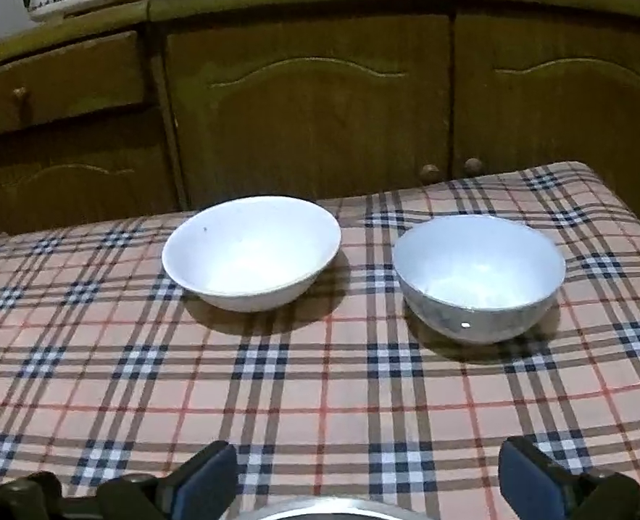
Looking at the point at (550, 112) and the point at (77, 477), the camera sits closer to the point at (77, 477).
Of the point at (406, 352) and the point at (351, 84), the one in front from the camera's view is the point at (406, 352).
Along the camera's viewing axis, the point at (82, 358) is 43.0 centimetres out.
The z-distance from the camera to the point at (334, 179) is 74.7 centimetres.
